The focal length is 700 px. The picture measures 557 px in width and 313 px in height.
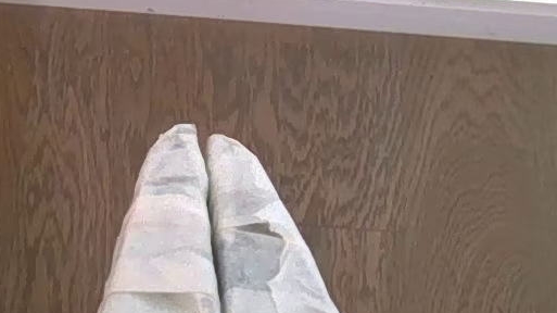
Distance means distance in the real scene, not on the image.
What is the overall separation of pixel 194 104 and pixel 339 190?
0.175m

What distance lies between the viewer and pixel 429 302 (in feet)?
2.436

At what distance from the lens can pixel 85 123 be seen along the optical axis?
70.9 centimetres

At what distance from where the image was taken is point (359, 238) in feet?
2.434

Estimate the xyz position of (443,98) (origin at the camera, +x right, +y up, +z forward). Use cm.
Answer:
(17.0, 6.2, 80.5)

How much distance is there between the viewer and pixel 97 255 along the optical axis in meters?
0.674

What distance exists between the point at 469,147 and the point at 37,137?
458mm

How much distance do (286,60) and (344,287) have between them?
9.78 inches

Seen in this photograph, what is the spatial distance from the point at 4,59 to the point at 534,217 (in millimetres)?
585

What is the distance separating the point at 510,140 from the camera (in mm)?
810

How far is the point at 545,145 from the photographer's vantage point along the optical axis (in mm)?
819

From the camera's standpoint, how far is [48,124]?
27.56 inches

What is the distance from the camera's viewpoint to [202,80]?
0.749 m

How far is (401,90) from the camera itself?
0.796 meters

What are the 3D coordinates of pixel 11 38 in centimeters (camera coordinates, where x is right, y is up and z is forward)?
(-28.8, 12.9, 71.7)

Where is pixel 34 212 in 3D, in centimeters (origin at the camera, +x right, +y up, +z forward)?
(-24.7, -5.6, 67.2)
